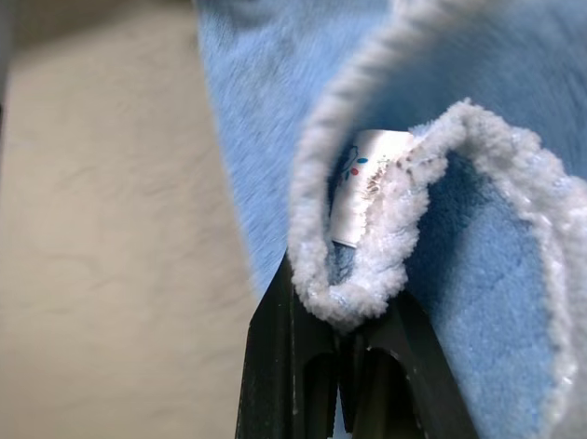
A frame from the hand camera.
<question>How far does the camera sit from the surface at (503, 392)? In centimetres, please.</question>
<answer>7.0cm</answer>
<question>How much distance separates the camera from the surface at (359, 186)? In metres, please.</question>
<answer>0.073m</answer>
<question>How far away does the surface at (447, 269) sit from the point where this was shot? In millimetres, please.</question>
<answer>81mm</answer>
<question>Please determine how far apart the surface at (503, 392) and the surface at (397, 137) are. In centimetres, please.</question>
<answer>5.3cm</answer>
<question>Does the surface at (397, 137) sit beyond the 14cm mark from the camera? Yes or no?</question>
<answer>No</answer>
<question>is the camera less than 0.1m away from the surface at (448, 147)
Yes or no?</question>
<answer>Yes</answer>
